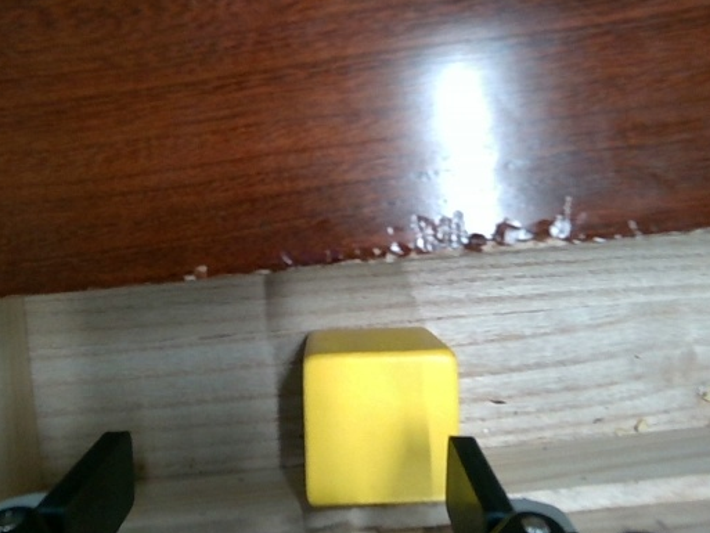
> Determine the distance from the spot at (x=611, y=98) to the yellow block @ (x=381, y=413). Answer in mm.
roughly 108 mm
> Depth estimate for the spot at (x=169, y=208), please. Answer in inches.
roughly 5.0 in
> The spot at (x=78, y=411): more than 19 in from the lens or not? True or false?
false
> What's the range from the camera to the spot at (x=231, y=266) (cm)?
roughly 12.7 cm
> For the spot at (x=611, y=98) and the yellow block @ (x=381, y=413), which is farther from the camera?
the yellow block @ (x=381, y=413)
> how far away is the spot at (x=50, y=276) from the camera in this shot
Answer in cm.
roughly 12.5 cm
